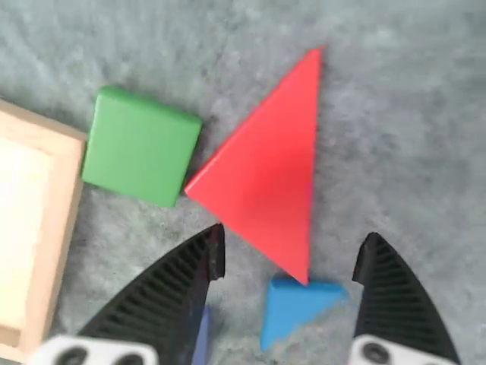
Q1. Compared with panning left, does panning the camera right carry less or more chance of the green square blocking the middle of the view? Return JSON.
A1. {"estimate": "less"}

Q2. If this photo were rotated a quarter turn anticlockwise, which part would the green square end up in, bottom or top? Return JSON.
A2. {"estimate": "bottom"}

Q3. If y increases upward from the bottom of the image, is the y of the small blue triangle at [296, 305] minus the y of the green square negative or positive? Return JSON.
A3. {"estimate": "negative"}

